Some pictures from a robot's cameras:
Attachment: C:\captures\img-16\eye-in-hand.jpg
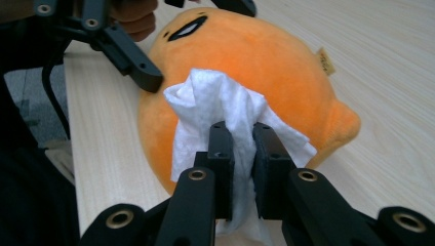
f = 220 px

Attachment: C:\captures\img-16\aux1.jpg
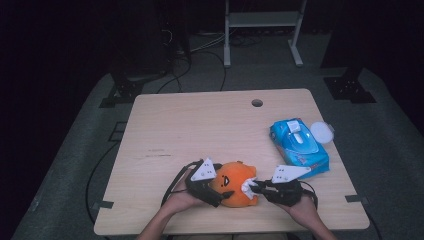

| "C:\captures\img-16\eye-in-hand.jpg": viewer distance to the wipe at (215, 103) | 94 mm |
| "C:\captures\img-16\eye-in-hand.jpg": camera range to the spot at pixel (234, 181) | 84 mm |
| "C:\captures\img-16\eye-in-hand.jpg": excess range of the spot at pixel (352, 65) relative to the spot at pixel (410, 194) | 98 mm |
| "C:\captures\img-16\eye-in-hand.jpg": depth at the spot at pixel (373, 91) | 227 mm |
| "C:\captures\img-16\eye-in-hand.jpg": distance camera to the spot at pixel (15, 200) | 223 mm |
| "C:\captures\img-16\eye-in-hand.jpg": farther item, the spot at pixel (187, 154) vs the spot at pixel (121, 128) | the spot at pixel (121, 128) |
